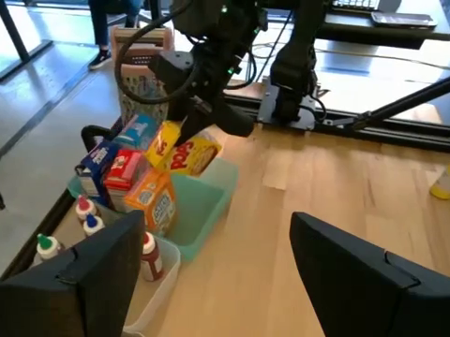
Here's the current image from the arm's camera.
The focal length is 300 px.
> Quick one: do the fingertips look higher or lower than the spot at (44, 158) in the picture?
Lower.
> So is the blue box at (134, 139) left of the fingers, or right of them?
left
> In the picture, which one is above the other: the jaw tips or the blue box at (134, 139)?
The blue box at (134, 139).
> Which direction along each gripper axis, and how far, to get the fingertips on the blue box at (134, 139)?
0.104 meters to the left; 0.069 meters down; 0.410 meters forward.
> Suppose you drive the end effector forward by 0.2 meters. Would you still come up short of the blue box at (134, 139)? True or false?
True.
